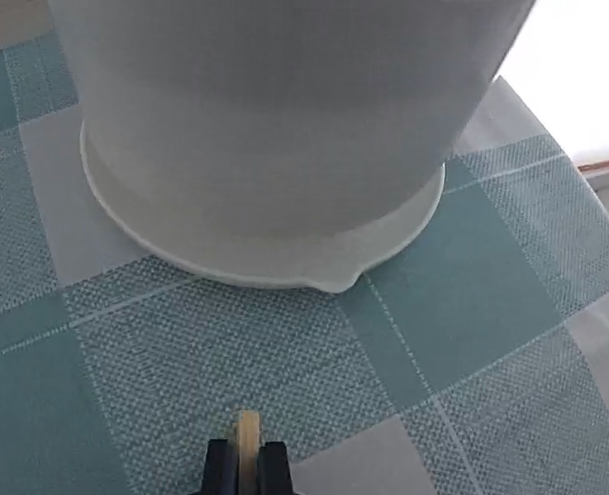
In the real scene, pixel (169, 321) and pixel (128, 156) are separated by 5 cm, point to point.
The picture puts pixel (168, 185) at a depth of 11 cm.
The estimated depth of pixel (128, 156) from the camera is 11 cm.
In this photo, of pixel (600, 415) and pixel (195, 449), the one closer to the camera is pixel (195, 449).
Between pixel (600, 415) and pixel (168, 185), the distance is 15 cm.
